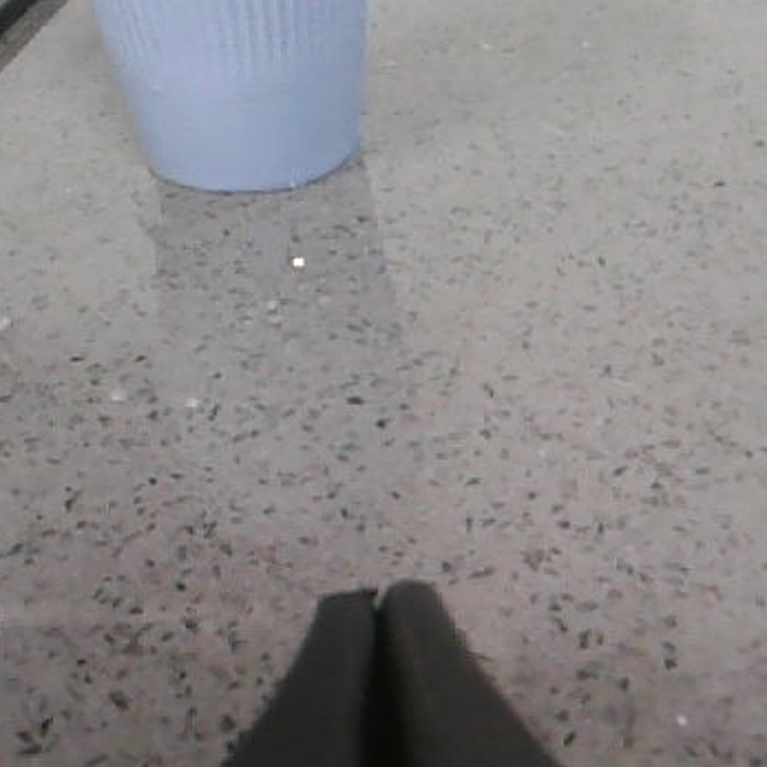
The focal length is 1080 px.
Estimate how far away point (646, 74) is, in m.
0.31
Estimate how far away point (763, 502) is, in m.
0.17
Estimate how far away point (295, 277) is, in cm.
23.8
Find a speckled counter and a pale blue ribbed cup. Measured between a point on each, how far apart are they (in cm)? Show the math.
Speckled counter: at (666, 310), depth: about 21.9 cm
Pale blue ribbed cup: at (226, 12), depth: about 23.6 cm
Offset across the image: about 11.3 cm
Depth offset = 23.6 - 21.9 = 1.7 cm
Straight-line distance = sqrt(offset across the image^2 + depth offset^2) = sqrt(11.3^2 + 1.7^2) = 11.4 cm
